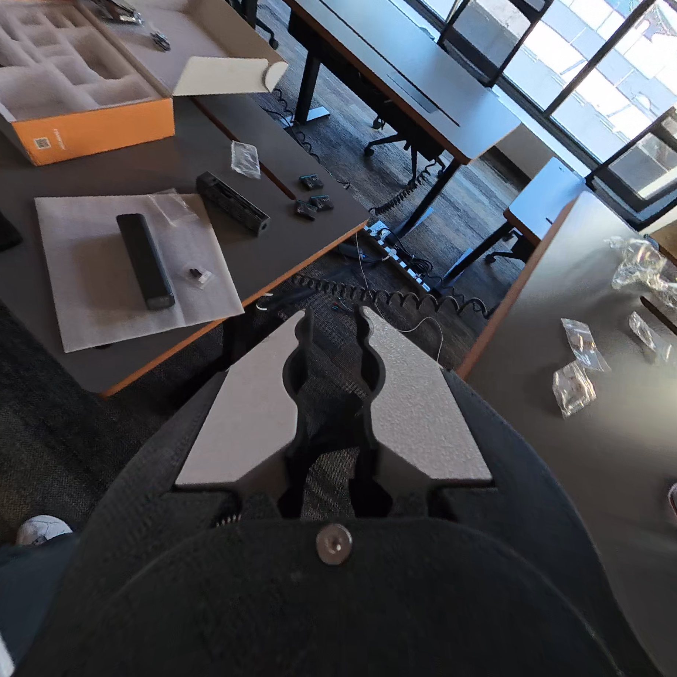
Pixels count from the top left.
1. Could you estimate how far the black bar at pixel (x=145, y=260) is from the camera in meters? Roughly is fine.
Approximately 0.52 metres.
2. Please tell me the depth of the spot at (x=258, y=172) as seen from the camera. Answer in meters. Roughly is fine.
The camera is 0.75 metres from the spot at (x=258, y=172).
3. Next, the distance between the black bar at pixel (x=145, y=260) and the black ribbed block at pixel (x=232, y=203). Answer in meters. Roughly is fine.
It comes to 0.23 metres.
